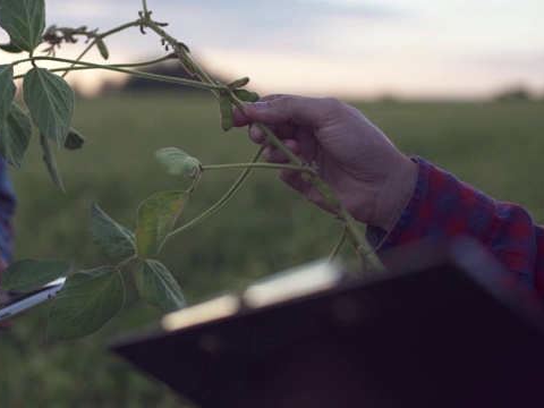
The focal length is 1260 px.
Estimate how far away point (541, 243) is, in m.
1.29
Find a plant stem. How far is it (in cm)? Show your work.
Pixel: (117, 70)
Edge pixels: (15, 61), (223, 86)
Size in the image = sqrt((223 - 15)**2 + (86 - 61)**2) = 209 px
True size ~ 18.8 cm
Depth = focal length * true size / size in the image = 1260 * 18.8 / 209 = 113.3 cm
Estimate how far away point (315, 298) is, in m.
0.84
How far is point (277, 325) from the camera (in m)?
0.87
